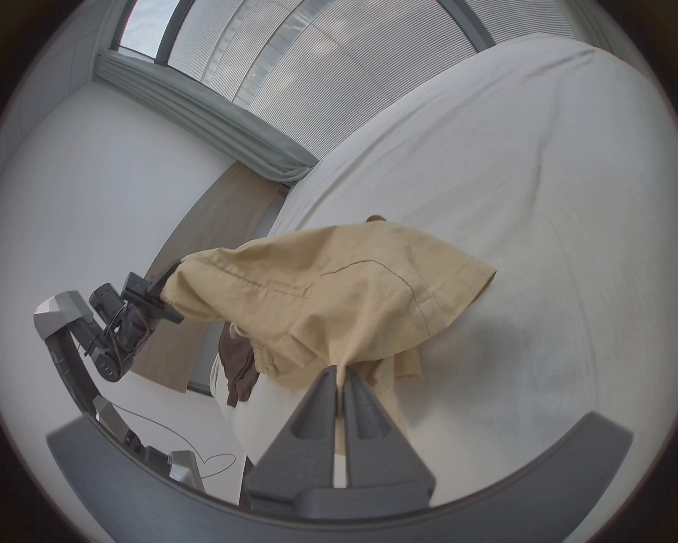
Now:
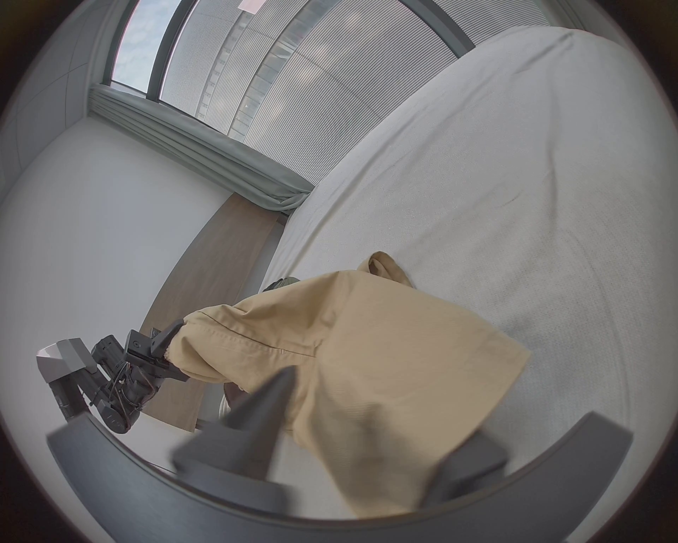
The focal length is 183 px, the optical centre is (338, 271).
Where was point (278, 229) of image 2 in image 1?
[278, 200]
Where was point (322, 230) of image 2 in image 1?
[324, 202]
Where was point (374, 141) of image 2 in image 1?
[383, 121]
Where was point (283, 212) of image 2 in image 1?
[284, 184]
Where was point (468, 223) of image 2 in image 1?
[458, 202]
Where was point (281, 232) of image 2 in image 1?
[281, 203]
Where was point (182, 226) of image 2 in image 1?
[183, 191]
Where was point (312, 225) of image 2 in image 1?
[314, 197]
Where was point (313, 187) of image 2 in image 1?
[317, 161]
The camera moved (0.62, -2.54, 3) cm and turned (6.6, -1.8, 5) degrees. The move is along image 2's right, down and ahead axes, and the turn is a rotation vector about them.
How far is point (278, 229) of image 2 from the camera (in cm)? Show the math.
Same point in image 1: (278, 200)
Lens distortion: small
Without the rotation = (278, 200) rotated by (-6.6, 1.8, -5) degrees = (281, 229)
Parallax in x = 281 - 278 = 3 px, too small to triangulate
Estimated depth ≈ 129.1 cm
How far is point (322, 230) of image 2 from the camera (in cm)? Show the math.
Same point in image 1: (324, 202)
Lens distortion: small
Without the rotation = (324, 202) rotated by (-6.6, 1.8, -5) degrees = (325, 226)
Parallax in y = 226 - 230 = -4 px, too small to triangulate
Estimated depth ≈ 56.5 cm
